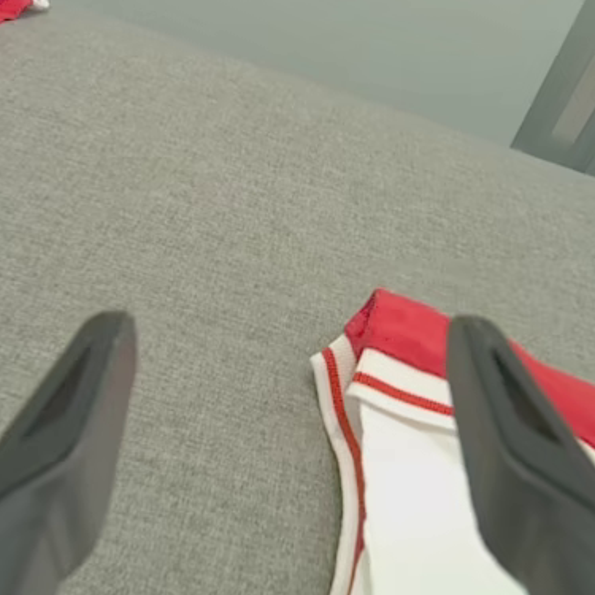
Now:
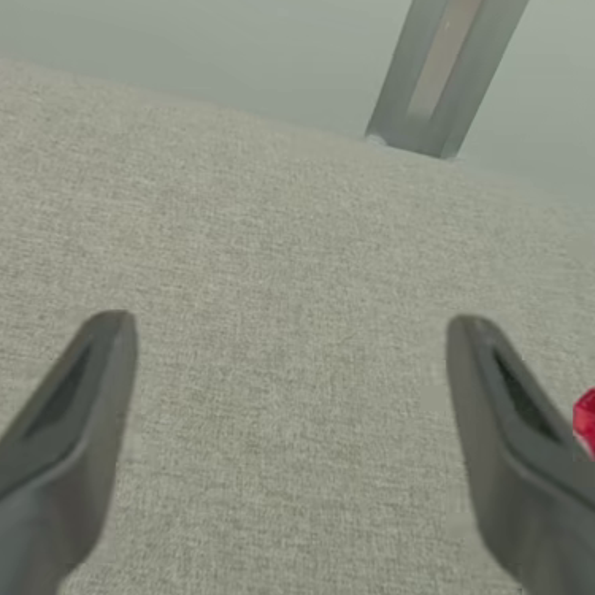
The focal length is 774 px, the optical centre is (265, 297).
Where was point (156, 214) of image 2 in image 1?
[350, 204]
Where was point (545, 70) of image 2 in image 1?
out of view
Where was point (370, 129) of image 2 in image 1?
[514, 147]
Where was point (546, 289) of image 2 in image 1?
out of view
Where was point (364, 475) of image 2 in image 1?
hidden
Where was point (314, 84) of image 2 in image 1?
[464, 97]
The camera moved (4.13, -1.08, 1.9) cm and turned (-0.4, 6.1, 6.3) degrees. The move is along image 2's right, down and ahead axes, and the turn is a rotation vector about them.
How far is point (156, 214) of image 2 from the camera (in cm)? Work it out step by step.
Match in image 1: (350, 204)
Lens distortion: small
With the camera's turn undone = (350, 204) rotated by (0.4, -6.1, -6.3) degrees = (257, 195)
Parallax in x = 257 - 156 = 101 px
Pixels from centre = 257 - 265 = -8 px
Depth = (focal length * move right - pixels from centre * move ahead) / parallax = (774 * 4.13 - (-8) * 1.9) / 101 = (3196.62 - (-15.2)) / 101 = 3211.82 / 101 = 31.8 cm
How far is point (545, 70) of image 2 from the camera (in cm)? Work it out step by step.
Match in image 1: out of view, so can't triangulate
Depth by eye ~ 71.7 cm
